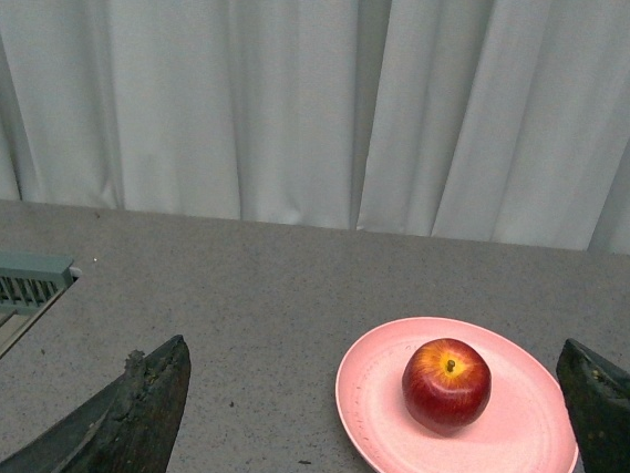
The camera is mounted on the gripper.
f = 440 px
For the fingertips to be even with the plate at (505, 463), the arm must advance 17.3 cm.
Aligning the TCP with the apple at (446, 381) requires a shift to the right.
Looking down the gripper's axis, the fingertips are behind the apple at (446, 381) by 20.2 cm.
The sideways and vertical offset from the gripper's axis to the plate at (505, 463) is 14.6 cm to the right and 27.5 cm down.
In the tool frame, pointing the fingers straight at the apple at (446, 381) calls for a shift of 9.1 cm to the right and 20.4 cm down.
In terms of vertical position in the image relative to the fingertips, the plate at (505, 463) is further down.
